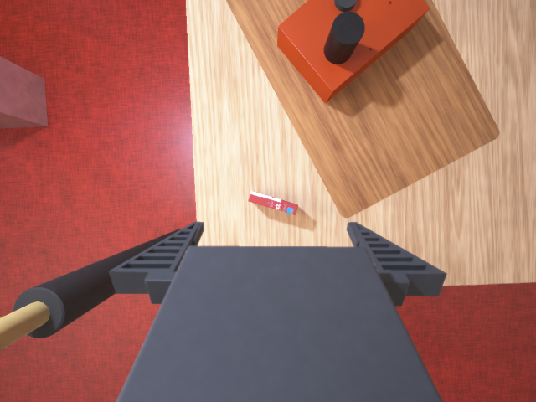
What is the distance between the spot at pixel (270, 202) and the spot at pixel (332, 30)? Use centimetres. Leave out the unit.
25
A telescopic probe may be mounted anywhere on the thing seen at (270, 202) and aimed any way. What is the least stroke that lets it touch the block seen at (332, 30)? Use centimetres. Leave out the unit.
18
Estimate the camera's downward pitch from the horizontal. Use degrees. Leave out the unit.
88
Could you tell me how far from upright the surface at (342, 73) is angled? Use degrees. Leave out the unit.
90
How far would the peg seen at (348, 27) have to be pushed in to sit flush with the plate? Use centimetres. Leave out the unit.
6
